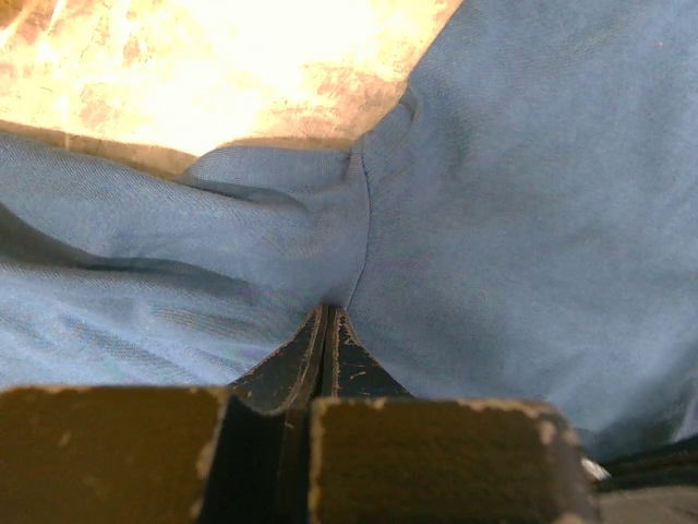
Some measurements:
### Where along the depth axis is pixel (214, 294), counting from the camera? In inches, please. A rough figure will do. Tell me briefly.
Seen from the camera, pixel (214, 294) lies at a depth of 5 in.

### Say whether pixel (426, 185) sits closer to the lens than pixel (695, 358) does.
Yes

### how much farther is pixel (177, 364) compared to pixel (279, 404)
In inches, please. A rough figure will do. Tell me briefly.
In this image, pixel (177, 364) is behind pixel (279, 404) by roughly 3 in.

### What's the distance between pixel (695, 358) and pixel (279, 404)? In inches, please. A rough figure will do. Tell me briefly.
From pixel (695, 358) to pixel (279, 404) it is 7 in.

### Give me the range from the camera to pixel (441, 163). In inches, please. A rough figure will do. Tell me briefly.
The range from the camera to pixel (441, 163) is 5 in.

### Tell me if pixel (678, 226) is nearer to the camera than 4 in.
No

